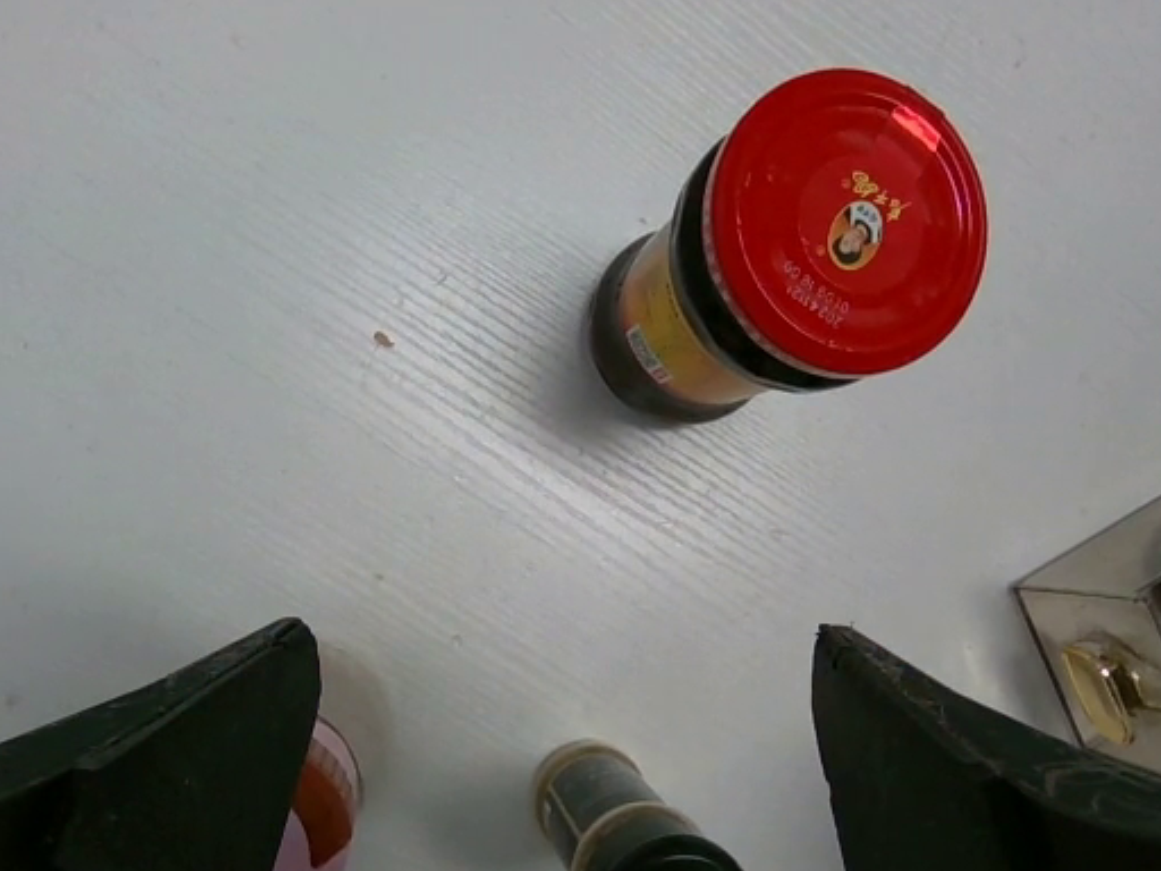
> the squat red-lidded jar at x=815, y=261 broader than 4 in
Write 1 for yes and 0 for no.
0
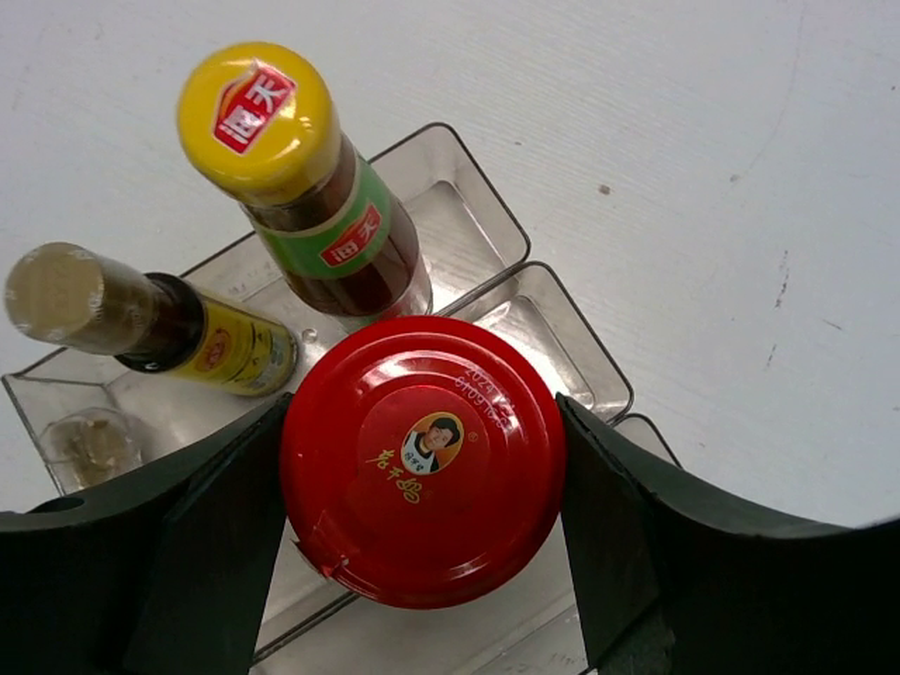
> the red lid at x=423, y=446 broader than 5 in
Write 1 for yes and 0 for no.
0
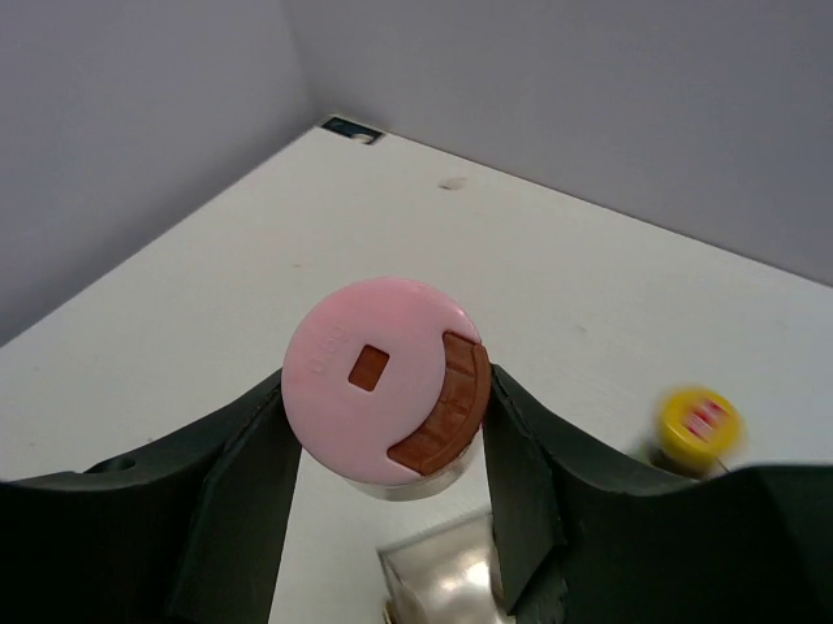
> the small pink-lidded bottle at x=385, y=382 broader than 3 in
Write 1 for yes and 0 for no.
0
